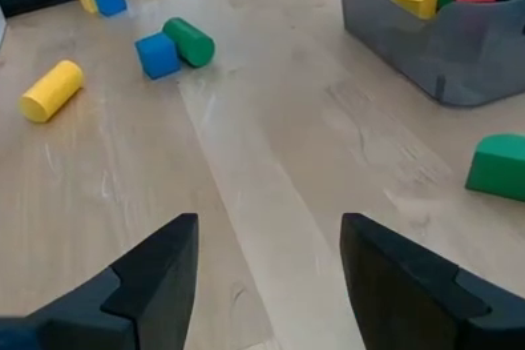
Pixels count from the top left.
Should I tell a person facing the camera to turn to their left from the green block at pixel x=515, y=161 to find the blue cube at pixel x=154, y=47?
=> no
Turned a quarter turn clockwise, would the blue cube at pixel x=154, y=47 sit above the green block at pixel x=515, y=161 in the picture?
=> yes
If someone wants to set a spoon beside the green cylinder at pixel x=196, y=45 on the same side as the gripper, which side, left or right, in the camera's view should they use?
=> right
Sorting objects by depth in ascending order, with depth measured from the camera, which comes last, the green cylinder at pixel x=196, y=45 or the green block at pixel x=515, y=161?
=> the green cylinder
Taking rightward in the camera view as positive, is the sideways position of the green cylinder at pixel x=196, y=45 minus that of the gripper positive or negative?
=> negative
